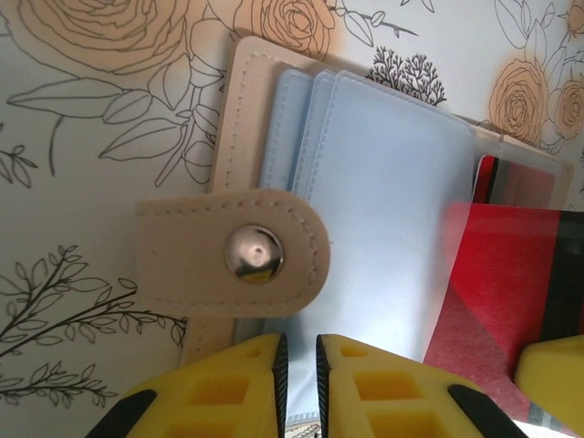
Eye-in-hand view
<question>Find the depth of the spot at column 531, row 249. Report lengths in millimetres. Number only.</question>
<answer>109</answer>
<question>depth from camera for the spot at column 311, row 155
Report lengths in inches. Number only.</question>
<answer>3.5</answer>
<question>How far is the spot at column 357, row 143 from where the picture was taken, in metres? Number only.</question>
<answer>0.094</answer>
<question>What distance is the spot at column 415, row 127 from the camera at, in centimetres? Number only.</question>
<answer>10.2</answer>
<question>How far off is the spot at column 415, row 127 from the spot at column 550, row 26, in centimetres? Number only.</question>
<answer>9.6</answer>
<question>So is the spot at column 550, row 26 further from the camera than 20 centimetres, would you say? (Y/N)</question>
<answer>N.</answer>
